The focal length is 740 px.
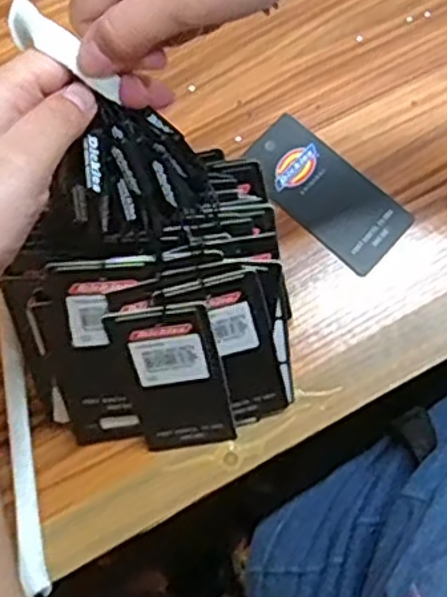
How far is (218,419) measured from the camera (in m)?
0.42

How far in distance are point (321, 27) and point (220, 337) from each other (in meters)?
0.23

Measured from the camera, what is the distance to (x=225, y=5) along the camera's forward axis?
0.819ft

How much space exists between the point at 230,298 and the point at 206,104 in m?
0.17

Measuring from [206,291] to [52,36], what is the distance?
133 mm

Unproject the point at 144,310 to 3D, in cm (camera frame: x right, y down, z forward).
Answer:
(-3.5, 0.4, 35.9)

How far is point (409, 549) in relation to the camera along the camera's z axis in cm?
39.8

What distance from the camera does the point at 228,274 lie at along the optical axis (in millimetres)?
353

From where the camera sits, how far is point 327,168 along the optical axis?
0.46m

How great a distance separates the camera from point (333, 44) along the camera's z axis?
1.555ft

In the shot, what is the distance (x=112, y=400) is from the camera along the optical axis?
16.12 inches

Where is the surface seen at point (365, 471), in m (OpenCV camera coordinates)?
(0.096, 0.112, 0.503)

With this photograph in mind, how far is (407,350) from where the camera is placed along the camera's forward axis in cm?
43.3

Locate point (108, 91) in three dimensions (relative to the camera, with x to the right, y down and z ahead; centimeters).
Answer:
(-4.5, -8.3, 29.3)

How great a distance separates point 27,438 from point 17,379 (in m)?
0.03

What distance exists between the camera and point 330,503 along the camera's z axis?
0.52m
